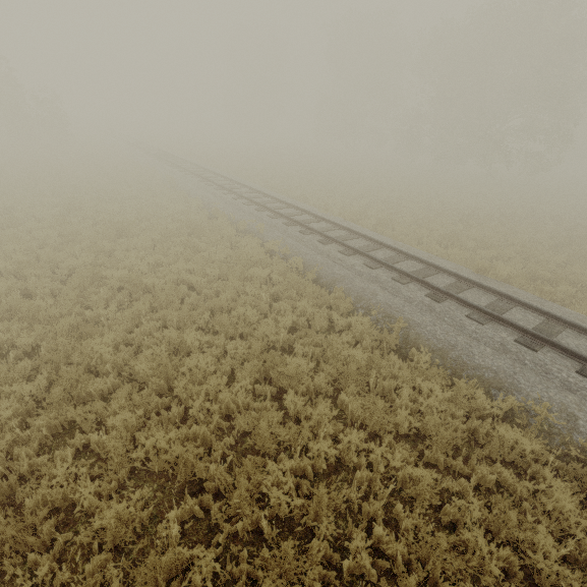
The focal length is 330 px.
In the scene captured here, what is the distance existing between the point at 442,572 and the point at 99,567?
420 cm

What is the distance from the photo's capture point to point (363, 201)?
66.5ft

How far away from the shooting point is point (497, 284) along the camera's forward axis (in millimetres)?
11334

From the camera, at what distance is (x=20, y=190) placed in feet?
53.8

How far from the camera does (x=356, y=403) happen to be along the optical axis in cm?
631

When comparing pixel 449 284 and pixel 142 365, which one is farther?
pixel 449 284

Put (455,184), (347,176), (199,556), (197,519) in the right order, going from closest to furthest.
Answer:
(199,556)
(197,519)
(347,176)
(455,184)

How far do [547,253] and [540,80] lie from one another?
22912 millimetres

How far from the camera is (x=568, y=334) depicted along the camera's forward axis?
863 cm

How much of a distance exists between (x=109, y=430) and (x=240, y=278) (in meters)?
5.91

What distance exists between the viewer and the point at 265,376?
7138 mm

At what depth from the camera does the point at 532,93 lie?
27583mm

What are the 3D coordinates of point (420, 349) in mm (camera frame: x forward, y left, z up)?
(8107, -3089, -1352)

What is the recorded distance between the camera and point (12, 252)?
10171 millimetres

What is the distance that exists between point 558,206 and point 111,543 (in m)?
32.9

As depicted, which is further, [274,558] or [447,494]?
[447,494]

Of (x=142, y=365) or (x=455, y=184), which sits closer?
(x=142, y=365)

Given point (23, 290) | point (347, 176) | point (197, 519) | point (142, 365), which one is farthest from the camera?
point (347, 176)

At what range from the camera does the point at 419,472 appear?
16.7ft

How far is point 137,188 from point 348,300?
16248mm
